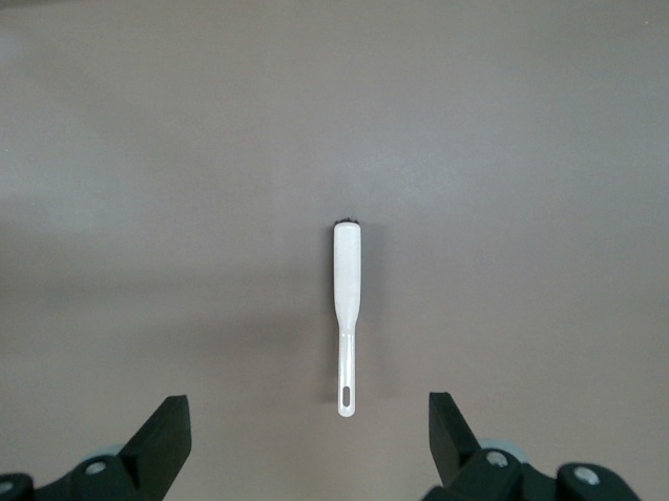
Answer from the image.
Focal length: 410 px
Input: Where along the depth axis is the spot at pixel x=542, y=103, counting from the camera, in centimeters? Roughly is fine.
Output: Roughly 60 cm.
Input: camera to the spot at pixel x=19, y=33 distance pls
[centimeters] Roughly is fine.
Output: Roughly 61 cm.
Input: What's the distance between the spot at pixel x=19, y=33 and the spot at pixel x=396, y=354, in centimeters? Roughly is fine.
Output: Roughly 75 cm.
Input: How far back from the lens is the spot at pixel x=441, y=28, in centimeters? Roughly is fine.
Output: Roughly 59 cm.
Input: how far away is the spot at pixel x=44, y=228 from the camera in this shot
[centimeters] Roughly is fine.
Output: Roughly 63 cm.
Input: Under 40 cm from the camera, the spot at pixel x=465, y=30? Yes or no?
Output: No.
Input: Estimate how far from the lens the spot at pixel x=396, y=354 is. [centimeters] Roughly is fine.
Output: Roughly 65 cm.
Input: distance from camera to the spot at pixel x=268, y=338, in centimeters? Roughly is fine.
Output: Roughly 65 cm.
